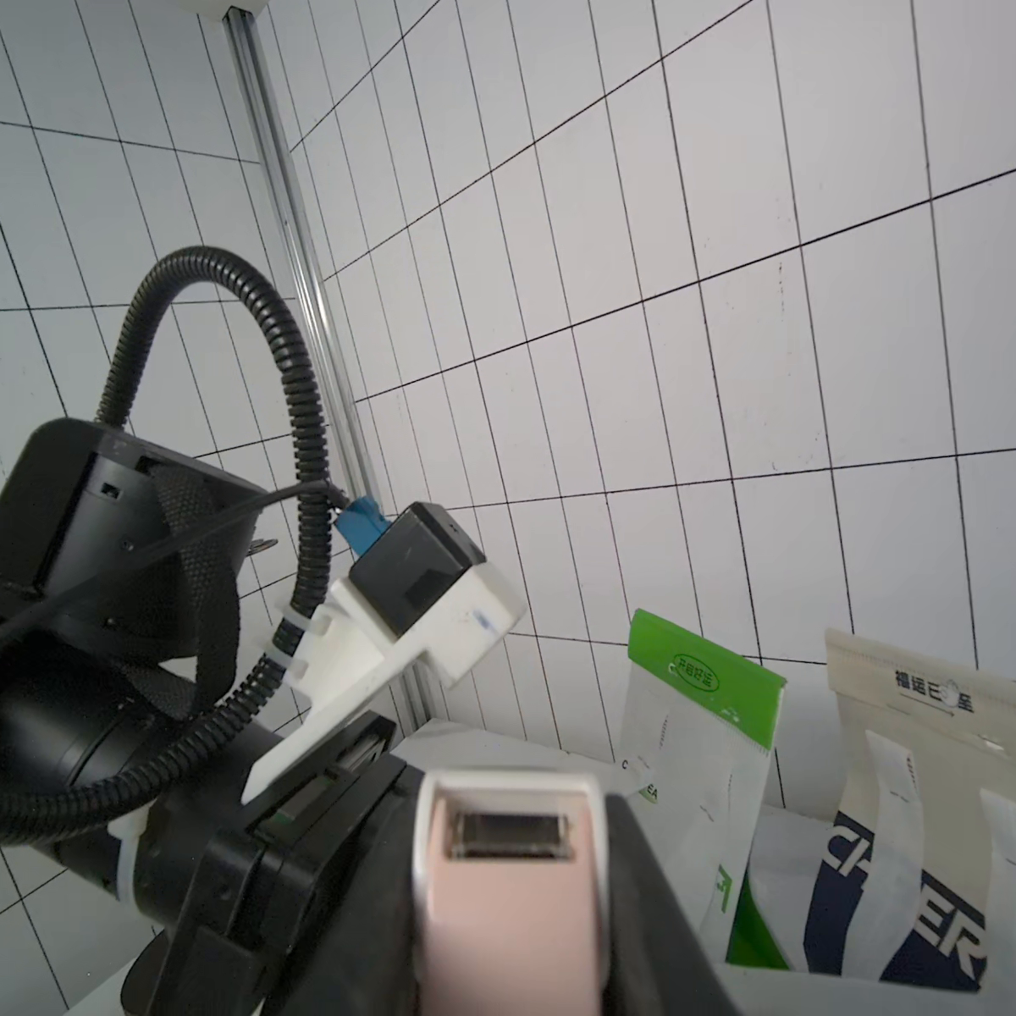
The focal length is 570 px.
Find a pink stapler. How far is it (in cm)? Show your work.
Location: (514, 879)
Edges: (414, 893), (601, 893)
Apparent size = 601 - 414 = 187 px
Actual size ≈ 2.3 cm
Distance from the camera = focal length · actual size / apparent size = 570 · 2.3 / 187 = 7.0 cm
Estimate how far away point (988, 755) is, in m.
0.217
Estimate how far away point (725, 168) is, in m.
0.438
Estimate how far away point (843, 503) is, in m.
0.447
